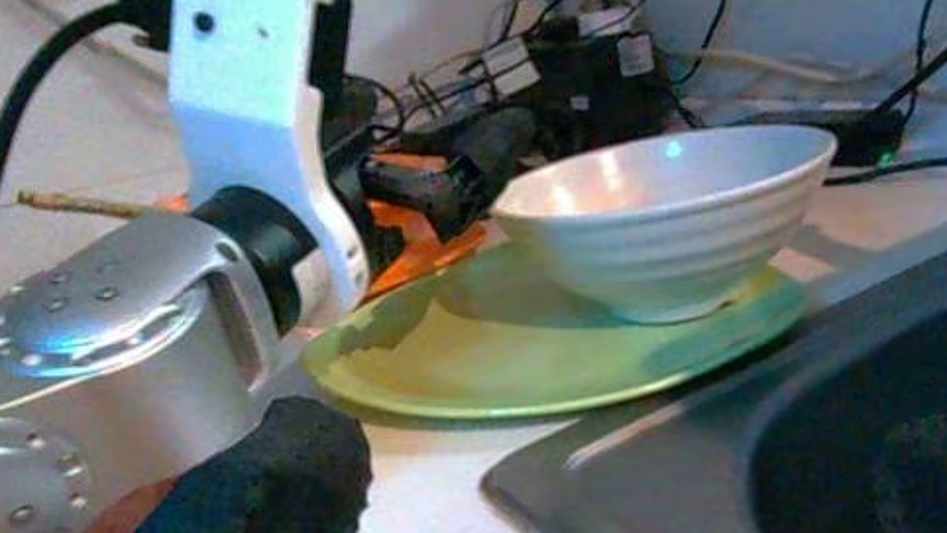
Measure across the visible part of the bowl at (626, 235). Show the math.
Physical size ≈ 12.2 cm
Endpoints: (523, 253), (808, 205)
Size in the image = √((808 − 523)² + (253 − 205)²) = 289 px
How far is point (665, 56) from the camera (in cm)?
79.6
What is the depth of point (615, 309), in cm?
36.7
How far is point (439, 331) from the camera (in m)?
0.404
